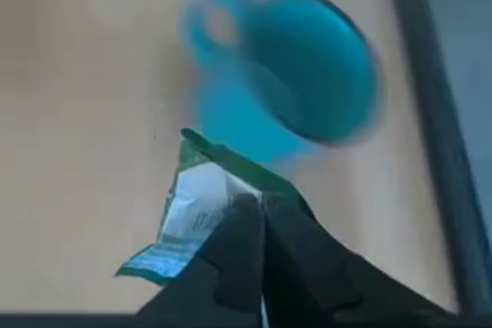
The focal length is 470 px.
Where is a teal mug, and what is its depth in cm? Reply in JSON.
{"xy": [278, 47], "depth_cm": 33.9}
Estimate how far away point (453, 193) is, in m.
0.446
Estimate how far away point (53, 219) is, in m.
0.301
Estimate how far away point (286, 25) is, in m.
0.332
